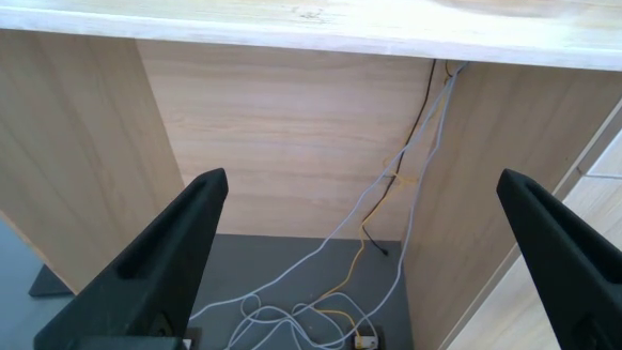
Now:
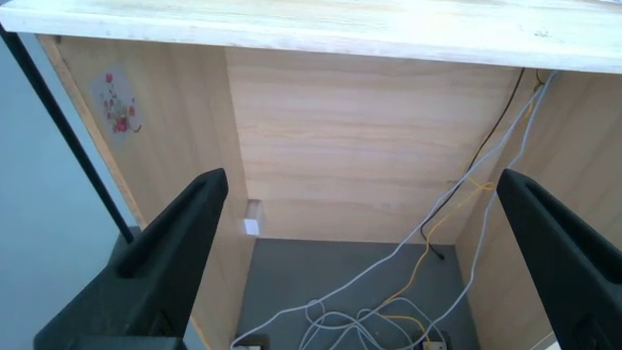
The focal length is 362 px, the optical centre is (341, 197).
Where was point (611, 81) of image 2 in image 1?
[497, 73]
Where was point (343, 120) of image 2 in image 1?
[266, 114]
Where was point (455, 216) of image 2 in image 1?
[396, 212]
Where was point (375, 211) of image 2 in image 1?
[315, 206]
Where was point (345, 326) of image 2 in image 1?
[278, 321]
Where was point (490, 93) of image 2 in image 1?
[406, 87]
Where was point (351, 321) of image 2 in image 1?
[284, 315]
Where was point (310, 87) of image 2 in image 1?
[227, 80]
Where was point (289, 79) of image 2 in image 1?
[204, 72]
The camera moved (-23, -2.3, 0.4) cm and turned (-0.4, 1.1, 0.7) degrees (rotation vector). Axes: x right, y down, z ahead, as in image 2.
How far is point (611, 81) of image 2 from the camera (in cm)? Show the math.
Match in image 1: (497, 73)
Lens distortion: small
With the camera's turn undone = (497, 73) rotated by (0.4, -1.1, -0.7) degrees = (488, 69)
Parallax in x = 488 - 611 = -123 px
Pixels from centre = 488 - 341 = 147 px
Depth = (focal length * move right - pixels from centre * move ahead) / parallax = (362 * (-23) - 147 * 0.4) / (-123) = (-8326 - 58.8) / (-123) = -8384.8 / (-123) = 68.2 cm
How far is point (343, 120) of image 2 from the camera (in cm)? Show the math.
Match in image 1: (266, 114)
Lens distortion: small
With the camera's turn undone = (266, 114) rotated by (0.4, -1.1, -0.7) degrees = (258, 112)
Parallax in x = 258 - 343 = -85 px
Pixels from centre = 258 - 341 = -83 px
Depth = (focal length * move right - pixels from centre * move ahead) / parallax = (362 * (-23) - (-83) * 0.4) / (-85) = (-8326 - (-33.2)) / (-85) = -8292.8 / (-85) = 97.6 cm
